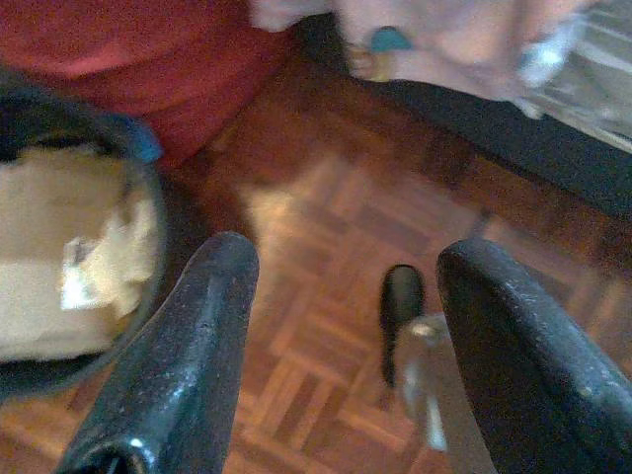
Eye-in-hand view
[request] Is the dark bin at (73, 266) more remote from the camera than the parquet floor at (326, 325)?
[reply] no
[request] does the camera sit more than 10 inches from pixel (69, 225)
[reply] yes
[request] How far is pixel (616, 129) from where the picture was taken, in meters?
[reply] The camera is 0.404 meters from pixel (616, 129).
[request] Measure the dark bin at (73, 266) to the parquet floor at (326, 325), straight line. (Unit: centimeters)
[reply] About 36.4 centimeters.
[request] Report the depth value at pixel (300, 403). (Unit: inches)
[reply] Pixel (300, 403) sits about 25.0 inches away.
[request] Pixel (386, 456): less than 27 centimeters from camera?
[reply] no
